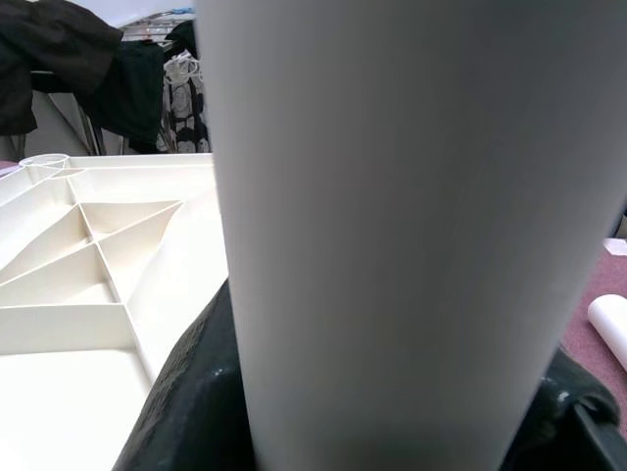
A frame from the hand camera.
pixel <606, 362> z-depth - 23 cm
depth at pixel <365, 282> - 5 cm
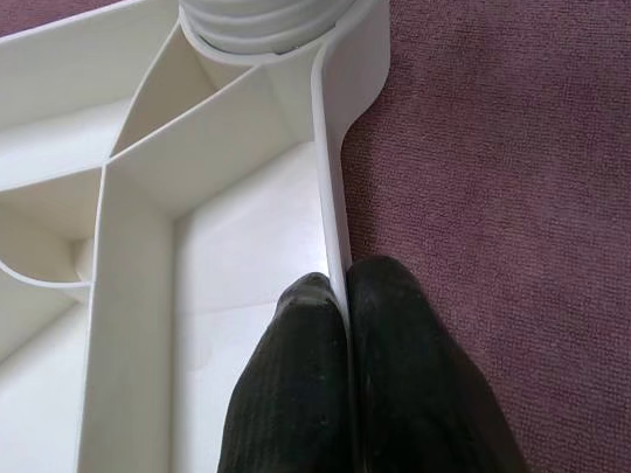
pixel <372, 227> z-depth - 13 cm
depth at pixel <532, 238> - 11 cm
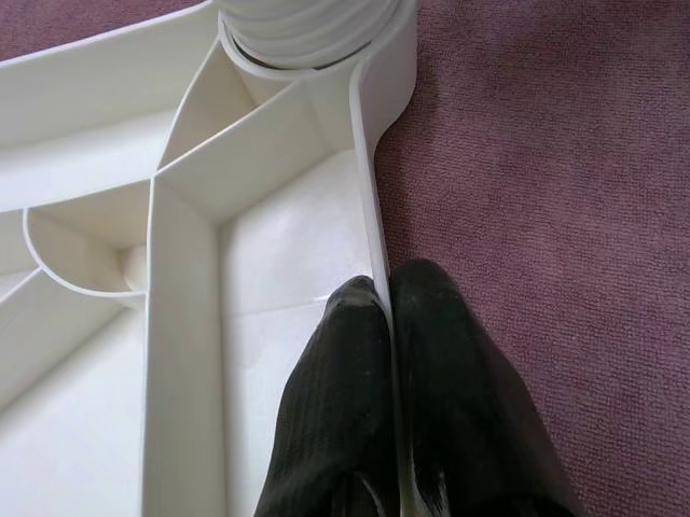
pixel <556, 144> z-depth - 12 cm
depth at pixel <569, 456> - 10 cm
